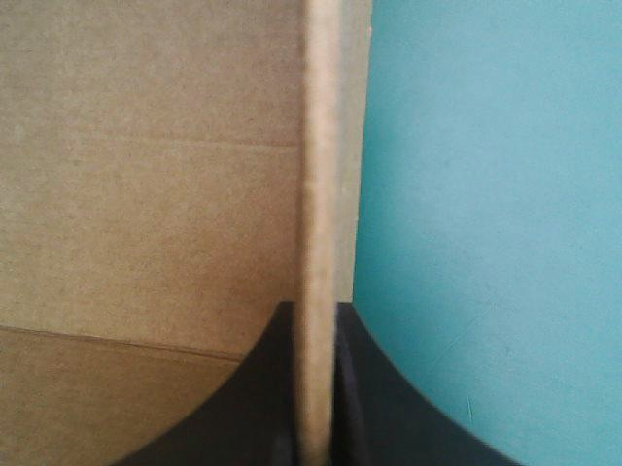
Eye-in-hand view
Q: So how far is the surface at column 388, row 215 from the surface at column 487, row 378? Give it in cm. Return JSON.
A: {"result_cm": 10.1}
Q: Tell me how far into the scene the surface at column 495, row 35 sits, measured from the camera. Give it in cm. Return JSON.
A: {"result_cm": 27.1}
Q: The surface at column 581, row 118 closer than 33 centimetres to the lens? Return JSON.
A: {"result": true}
